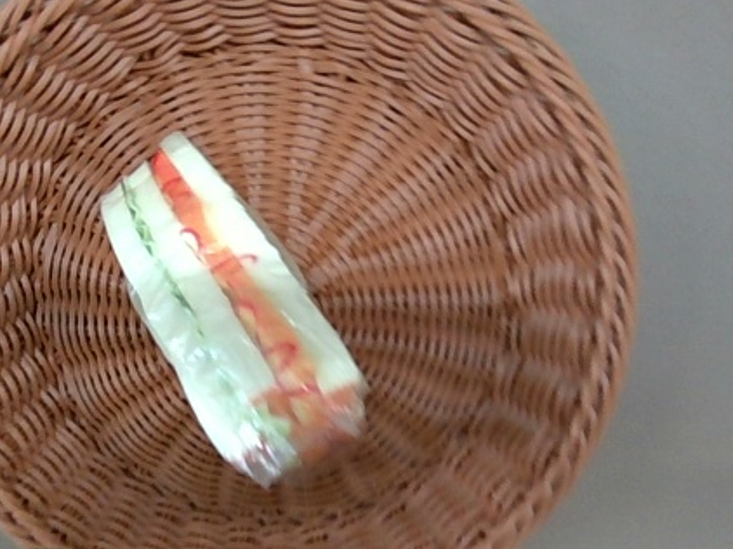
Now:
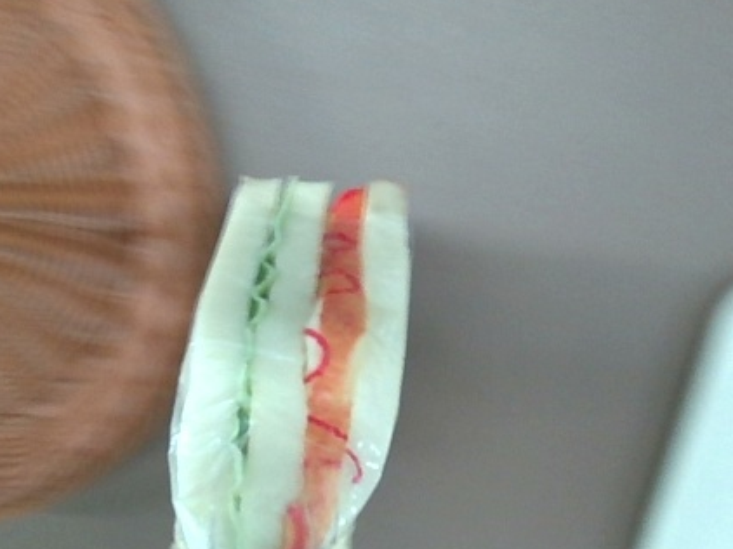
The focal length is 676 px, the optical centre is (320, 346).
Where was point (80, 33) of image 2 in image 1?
[491, 116]
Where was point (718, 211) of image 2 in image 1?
out of view
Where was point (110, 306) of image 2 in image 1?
[486, 381]
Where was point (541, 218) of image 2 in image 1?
out of view
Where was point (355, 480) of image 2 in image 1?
moved
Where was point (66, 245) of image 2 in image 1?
[441, 324]
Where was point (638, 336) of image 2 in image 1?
out of view
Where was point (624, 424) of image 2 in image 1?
out of view
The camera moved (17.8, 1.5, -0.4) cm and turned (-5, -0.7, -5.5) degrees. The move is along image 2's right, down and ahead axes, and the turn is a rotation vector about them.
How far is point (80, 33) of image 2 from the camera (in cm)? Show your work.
Match in image 1: (491, 116)
Lens distortion: small
Corrected for the turn = (491, 116) rotated by (5, 0.7, 5.5) degrees = (531, 66)
Parallax in x = 531 − 80 = 451 px
Pixels from centre = 531 − 320 = 211 px
Depth = (focal length × move right − pixels from centre × move ahead) ÷ parallax = (676 × 17.8 − 211 × (-0.4)) ÷ 451 = (12032.8 − (-84.4)) ÷ 451 = 12117.2 ÷ 451 = 26.9 cm
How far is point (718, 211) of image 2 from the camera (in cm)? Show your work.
Match in image 1: out of view, so can't triangulate
Estimated depth ≈ 30.6 cm
